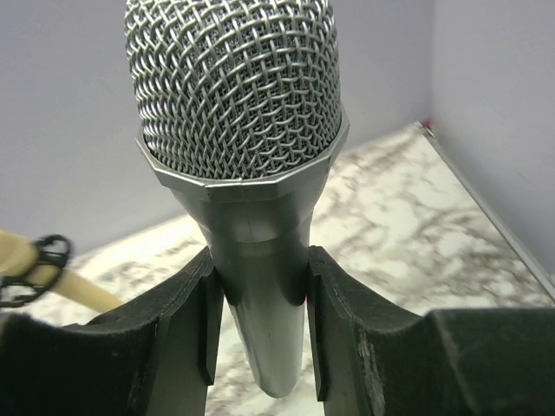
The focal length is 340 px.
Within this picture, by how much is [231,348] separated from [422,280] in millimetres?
328

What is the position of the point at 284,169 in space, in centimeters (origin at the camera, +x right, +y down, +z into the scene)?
(0.1, -0.9, 7.8)

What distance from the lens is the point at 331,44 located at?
7.6 centimetres

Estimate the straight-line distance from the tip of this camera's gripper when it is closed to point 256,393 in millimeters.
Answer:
442

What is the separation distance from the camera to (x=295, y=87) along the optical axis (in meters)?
0.072

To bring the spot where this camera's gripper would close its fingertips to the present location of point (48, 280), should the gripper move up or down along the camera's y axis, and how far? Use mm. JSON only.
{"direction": "down", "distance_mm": 67}

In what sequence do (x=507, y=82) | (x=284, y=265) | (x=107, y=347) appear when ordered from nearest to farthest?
(x=107, y=347) < (x=284, y=265) < (x=507, y=82)

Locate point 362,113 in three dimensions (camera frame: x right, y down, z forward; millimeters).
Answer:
(166, -194, 681)

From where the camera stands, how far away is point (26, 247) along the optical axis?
0.395 m

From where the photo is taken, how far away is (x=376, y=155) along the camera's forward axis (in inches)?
27.74

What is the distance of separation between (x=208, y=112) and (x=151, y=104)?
0.015 meters

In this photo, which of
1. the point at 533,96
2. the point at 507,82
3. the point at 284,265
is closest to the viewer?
the point at 284,265

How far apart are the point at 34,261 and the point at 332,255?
0.437 meters

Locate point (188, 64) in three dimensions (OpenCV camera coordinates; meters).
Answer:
(-0.018, -0.029, 0.067)

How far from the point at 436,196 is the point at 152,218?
0.600 m

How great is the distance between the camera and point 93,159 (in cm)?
62.9

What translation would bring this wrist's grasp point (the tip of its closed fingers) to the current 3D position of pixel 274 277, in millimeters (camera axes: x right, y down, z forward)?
(4, 3, -38)

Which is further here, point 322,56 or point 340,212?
point 340,212

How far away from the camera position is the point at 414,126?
0.718m

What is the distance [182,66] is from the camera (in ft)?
0.223

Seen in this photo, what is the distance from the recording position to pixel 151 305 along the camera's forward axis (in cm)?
8.4

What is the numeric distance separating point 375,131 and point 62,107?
582 mm

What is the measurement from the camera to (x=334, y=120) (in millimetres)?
83

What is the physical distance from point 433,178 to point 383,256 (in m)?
0.183

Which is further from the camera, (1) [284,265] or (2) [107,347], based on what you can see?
(1) [284,265]

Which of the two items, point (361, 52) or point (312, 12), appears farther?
point (361, 52)

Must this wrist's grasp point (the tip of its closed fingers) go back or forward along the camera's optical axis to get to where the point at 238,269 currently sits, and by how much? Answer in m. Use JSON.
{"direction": "back", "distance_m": 0.041}
